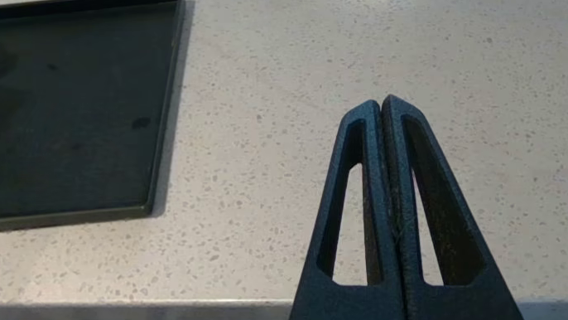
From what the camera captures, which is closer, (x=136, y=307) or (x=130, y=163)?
(x=136, y=307)

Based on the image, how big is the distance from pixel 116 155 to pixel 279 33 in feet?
0.564

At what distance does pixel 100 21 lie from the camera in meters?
0.505

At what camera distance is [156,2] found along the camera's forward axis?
0.510 m

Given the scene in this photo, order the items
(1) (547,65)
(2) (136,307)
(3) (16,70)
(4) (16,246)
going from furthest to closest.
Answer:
(3) (16,70) > (1) (547,65) > (4) (16,246) > (2) (136,307)

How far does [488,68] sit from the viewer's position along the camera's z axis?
1.334ft

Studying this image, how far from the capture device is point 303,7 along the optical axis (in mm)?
483

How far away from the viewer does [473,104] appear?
1.267 ft

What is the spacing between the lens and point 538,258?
0.308 metres

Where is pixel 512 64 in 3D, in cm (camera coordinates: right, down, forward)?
(18.3, -7.6, 40.6)

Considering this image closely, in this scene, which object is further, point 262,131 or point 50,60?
point 50,60

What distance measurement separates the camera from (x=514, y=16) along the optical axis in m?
0.439

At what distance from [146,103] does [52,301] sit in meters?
0.162

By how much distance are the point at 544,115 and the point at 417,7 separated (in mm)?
155

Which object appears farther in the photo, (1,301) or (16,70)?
(16,70)

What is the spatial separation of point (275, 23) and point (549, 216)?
281mm

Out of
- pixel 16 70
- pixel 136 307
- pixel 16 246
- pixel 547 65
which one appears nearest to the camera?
pixel 136 307

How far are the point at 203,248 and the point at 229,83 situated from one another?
148 millimetres

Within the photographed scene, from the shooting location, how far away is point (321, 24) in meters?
0.466

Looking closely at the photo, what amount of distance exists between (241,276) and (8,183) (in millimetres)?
192

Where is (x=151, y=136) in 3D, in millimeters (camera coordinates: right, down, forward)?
(-98, -17, 406)

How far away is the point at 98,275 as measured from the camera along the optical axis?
344 mm

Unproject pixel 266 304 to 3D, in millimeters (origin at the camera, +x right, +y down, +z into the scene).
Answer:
(-10, 85, 317)
